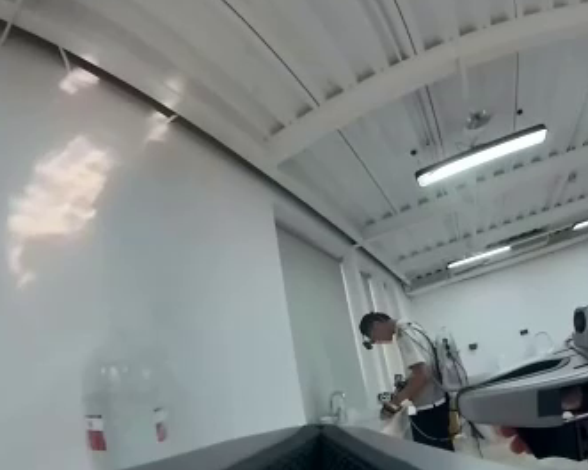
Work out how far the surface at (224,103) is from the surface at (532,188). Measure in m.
3.56
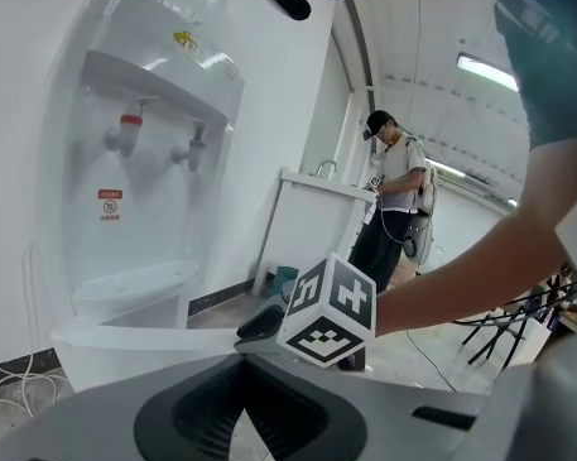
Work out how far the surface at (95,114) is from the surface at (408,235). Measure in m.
1.58
